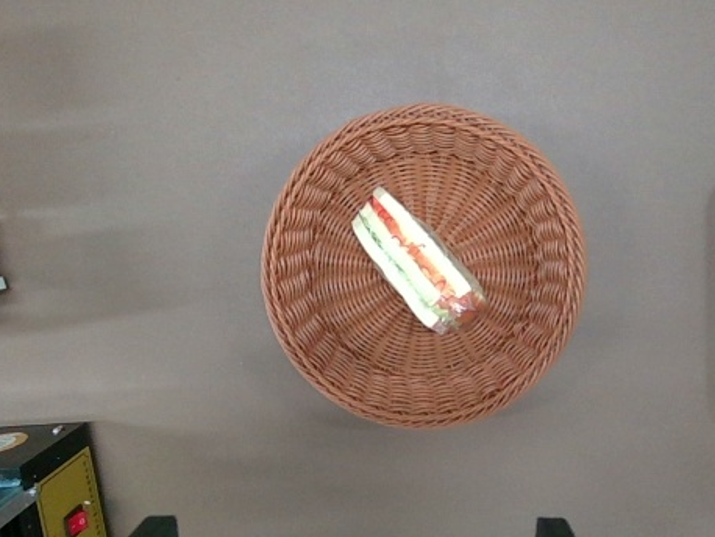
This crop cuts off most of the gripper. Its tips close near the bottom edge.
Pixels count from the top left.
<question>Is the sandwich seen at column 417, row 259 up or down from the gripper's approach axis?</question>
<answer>up</answer>
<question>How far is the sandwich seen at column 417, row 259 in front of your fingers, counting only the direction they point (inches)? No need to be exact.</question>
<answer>14 inches</answer>
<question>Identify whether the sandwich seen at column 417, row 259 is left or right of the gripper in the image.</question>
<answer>right</answer>
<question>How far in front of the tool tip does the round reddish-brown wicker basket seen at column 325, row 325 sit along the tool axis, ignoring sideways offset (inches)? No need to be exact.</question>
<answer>17 inches</answer>
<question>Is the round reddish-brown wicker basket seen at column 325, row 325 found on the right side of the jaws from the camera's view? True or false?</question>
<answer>false</answer>
